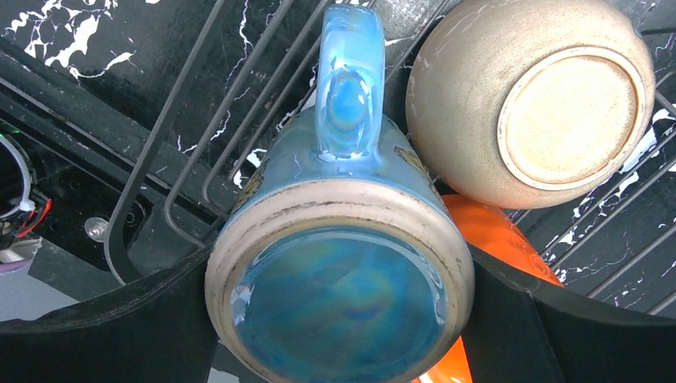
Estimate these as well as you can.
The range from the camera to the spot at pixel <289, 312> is 4.2 inches.
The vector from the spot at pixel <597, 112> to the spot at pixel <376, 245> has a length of 4.4 inches.
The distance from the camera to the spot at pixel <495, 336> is 3.9 inches.
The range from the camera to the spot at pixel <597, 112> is 5.6 inches.
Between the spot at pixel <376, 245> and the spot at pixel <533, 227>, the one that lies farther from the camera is the spot at pixel <533, 227>.
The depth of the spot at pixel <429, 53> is 6.9 inches.
